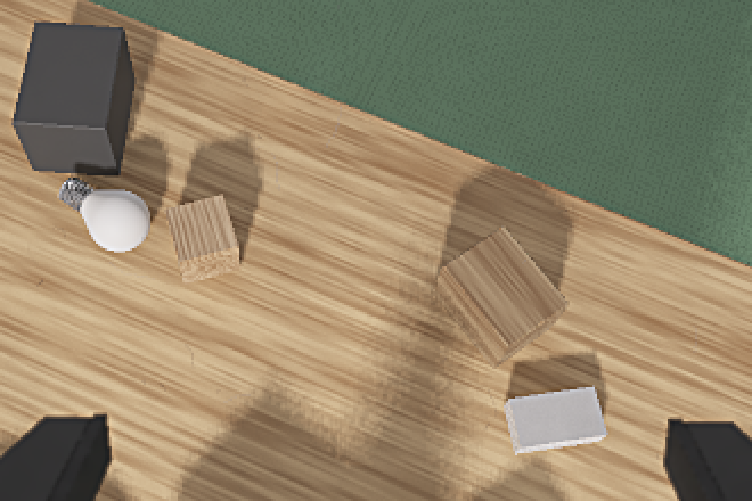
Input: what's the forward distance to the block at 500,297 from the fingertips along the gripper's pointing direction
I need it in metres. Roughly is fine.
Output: 0.28 m
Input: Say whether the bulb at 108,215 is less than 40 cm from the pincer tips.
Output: Yes
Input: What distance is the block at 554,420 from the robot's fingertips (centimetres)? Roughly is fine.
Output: 32 cm
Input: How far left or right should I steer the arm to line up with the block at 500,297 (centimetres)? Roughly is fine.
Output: Right: 5 cm
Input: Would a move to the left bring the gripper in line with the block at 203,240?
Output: Yes
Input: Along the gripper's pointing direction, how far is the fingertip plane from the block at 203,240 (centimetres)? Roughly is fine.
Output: 30 cm
